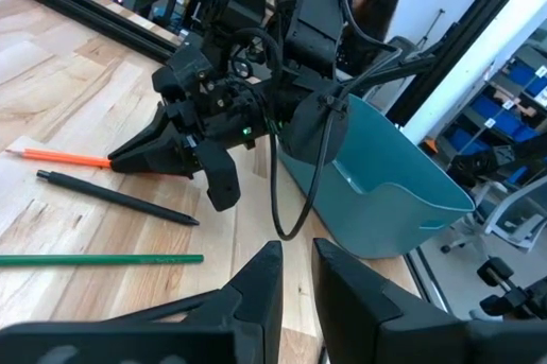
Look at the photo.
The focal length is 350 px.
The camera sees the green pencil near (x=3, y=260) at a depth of 225 millimetres.
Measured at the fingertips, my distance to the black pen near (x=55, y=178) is 266 millimetres.
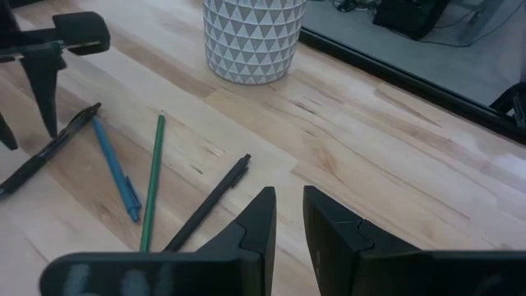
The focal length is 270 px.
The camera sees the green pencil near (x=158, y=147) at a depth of 290 millimetres.
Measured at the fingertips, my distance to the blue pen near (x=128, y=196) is 198 millimetres.
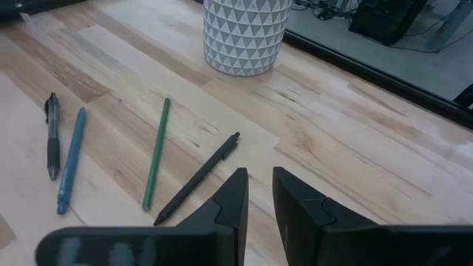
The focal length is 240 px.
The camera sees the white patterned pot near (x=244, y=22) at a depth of 328 millimetres.
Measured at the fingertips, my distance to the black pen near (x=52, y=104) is 324 millimetres.
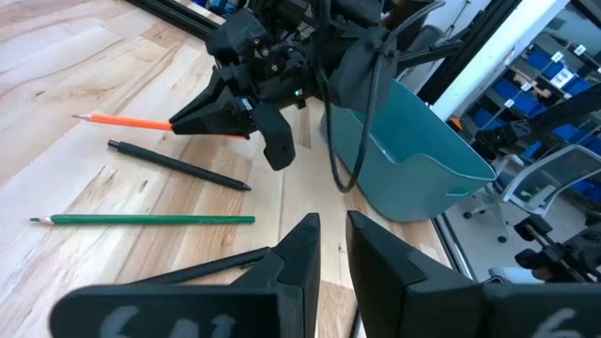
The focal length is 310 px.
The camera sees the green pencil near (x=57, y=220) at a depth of 218 millimetres.
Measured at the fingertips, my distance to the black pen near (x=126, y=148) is 262 millimetres.
